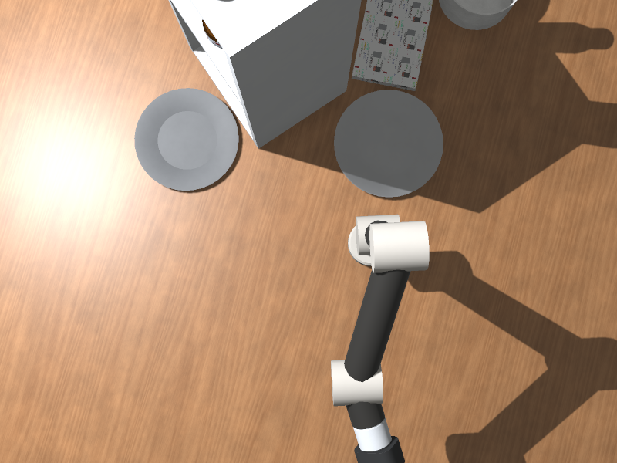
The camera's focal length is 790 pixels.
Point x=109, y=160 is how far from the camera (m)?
1.70 m
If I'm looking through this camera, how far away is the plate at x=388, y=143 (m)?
1.70 m
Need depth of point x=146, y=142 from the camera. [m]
1.69 m
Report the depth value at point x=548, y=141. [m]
1.70 m
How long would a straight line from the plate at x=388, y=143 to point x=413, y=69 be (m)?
0.17 m
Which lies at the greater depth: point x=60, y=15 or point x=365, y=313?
Point x=60, y=15
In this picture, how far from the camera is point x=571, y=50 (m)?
1.72 m
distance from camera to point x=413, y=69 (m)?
1.70 m
